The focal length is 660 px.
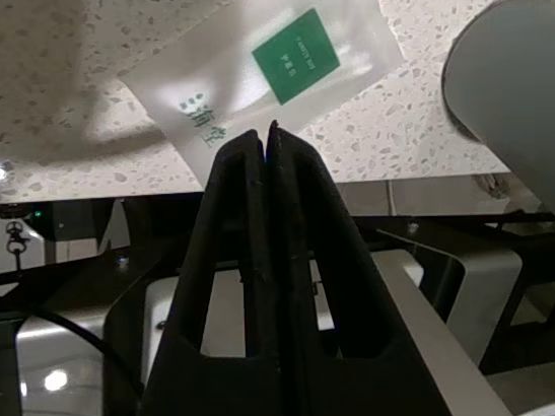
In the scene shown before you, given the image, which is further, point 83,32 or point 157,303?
point 157,303

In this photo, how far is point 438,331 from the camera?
0.421m

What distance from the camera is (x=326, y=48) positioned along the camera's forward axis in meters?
0.251

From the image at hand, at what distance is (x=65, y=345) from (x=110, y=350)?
3.0cm

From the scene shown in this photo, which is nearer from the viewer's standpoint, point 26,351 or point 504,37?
point 504,37

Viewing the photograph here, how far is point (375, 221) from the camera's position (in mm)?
503

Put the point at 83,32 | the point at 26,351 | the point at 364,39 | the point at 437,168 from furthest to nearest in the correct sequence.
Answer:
1. the point at 26,351
2. the point at 437,168
3. the point at 364,39
4. the point at 83,32

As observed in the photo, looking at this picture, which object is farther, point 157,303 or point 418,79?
point 157,303

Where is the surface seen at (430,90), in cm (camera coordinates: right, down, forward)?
(6.5, -5.1, 29.2)

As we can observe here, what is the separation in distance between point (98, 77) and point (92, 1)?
0.092 ft

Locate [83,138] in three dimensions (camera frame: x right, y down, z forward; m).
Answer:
(-0.073, -0.026, 0.244)

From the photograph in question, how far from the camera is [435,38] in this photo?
27.7cm

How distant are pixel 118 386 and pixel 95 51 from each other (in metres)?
0.266

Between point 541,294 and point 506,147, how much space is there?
0.348 metres

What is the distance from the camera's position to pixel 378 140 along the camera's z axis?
0.298m

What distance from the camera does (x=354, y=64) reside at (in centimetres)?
26.2

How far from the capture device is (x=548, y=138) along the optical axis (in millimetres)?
240

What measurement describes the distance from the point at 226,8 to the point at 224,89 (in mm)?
29

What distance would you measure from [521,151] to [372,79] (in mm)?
63

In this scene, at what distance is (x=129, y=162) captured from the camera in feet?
0.845

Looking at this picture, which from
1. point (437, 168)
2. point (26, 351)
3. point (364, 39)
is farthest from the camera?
point (26, 351)

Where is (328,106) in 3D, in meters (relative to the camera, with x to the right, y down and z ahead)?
(0.020, -0.041, 0.271)

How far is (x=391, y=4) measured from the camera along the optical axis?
26.0 centimetres
